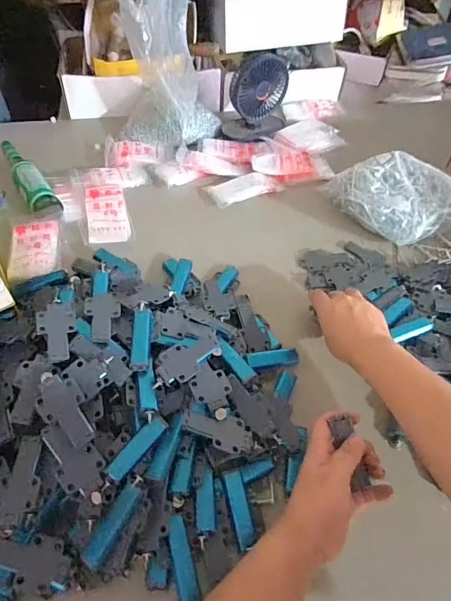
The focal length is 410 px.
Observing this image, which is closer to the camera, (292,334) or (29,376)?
(29,376)

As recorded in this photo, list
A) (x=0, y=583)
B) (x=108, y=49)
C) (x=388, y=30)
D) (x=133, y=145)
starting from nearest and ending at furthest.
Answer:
1. (x=0, y=583)
2. (x=133, y=145)
3. (x=108, y=49)
4. (x=388, y=30)

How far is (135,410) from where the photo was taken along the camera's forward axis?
1.454 ft

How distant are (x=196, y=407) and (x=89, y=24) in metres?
0.881

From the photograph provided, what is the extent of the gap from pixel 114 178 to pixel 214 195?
0.185m

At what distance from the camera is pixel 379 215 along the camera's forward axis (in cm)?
68.7

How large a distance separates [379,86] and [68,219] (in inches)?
35.92

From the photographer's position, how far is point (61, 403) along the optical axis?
1.363 feet

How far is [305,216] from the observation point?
0.746m

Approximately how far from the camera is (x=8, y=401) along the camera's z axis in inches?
16.56

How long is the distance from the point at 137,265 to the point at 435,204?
19.77 inches

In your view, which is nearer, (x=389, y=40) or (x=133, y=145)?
(x=133, y=145)

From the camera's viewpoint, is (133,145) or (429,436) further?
(133,145)

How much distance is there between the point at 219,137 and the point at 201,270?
36.7 centimetres

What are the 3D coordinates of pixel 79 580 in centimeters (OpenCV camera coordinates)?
(-13.6, 26.1, 38.1)

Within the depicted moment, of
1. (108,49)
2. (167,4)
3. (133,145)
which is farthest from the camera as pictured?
(108,49)

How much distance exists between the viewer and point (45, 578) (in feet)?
1.225

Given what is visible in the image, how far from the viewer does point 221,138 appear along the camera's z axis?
0.873 m

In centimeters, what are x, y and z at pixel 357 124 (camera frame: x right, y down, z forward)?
(34.8, -46.6, 110.6)

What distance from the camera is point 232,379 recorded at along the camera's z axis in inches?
18.92

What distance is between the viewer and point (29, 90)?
1.120 meters

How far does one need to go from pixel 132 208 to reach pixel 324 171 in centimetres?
37.9

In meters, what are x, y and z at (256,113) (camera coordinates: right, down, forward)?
(0.062, -0.378, 0.834)
